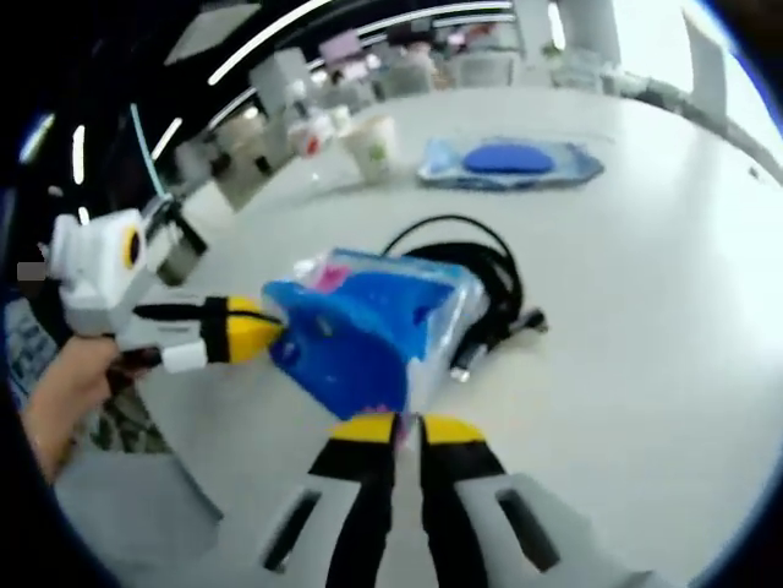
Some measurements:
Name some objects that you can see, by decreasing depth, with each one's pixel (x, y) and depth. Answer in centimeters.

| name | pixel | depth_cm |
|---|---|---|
| paper cup | [372, 143] | 26.8 |
| blue wet wipe pack | [487, 163] | 25.6 |
| black cable | [504, 316] | 14.1 |
| blue wet wipe pack | [363, 332] | 13.7 |

